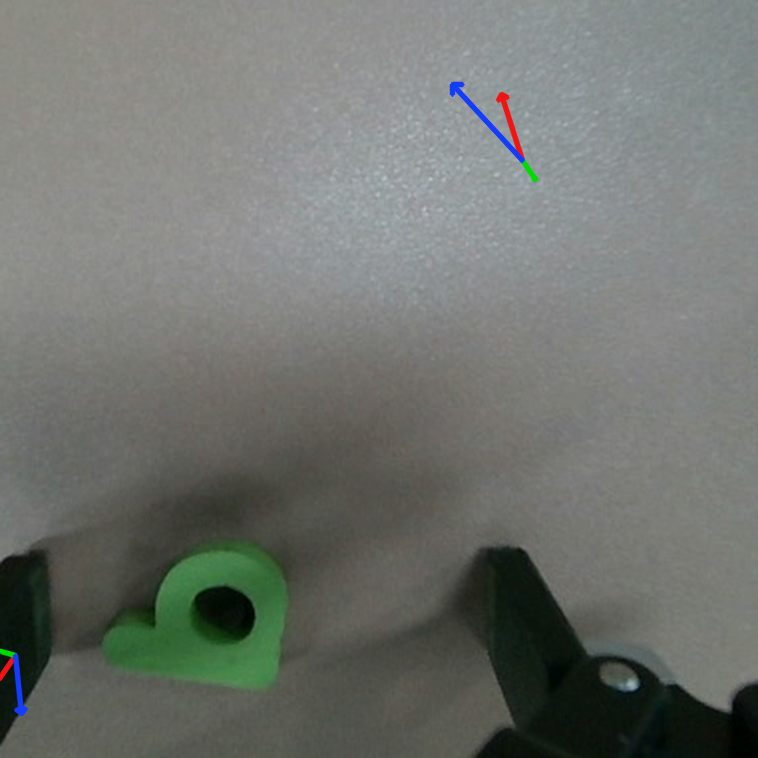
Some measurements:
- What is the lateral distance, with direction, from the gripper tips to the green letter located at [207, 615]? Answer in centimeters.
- left by 1.1 centimeters
